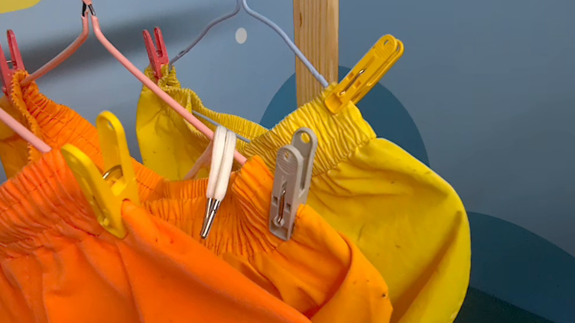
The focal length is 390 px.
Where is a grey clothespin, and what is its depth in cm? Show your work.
Location: (296, 155)
Opposite edges: (280, 238), (300, 128)
Span in the image = sqrt((300 - 280)**2 + (238 - 128)**2) = 112 px
Real span ~ 5.6 cm
Depth = focal length * real span / span in the image = 390 * 5.6 / 112 = 19.5 cm
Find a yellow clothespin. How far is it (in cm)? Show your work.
Location: (109, 186)
Opposite edges: (82, 191), (131, 164)
Span in the image = sqrt((131 - 82)**2 + (191 - 164)**2) = 56 px
Real span ~ 2.4 cm
Depth = focal length * real span / span in the image = 390 * 2.4 / 56 = 16.7 cm
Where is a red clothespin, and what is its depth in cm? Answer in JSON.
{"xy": [156, 52], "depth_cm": 40.7}
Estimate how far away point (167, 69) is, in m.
0.416
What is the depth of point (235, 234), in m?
0.223
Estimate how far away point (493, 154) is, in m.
0.597
